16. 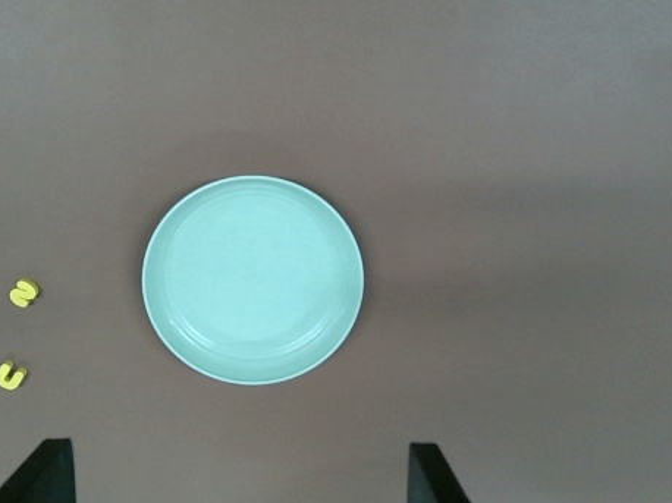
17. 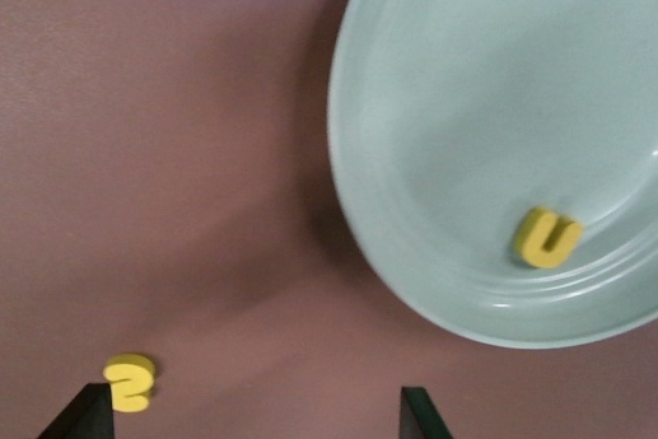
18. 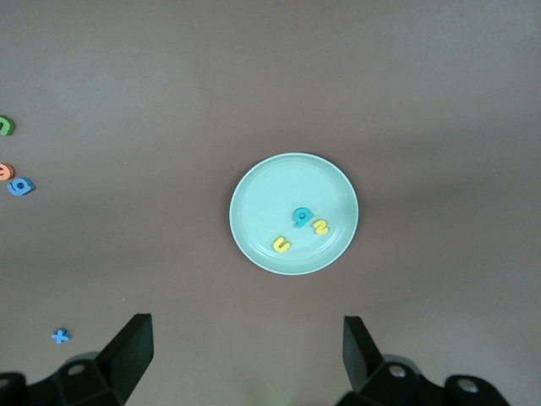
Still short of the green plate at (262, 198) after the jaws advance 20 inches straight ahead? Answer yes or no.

no

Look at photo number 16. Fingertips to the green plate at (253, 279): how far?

Approximately 14.5 inches.

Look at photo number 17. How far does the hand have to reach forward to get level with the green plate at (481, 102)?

Approx. 1.5 inches.

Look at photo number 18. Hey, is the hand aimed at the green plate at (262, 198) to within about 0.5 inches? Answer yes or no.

no

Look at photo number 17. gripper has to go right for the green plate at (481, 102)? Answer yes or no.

yes

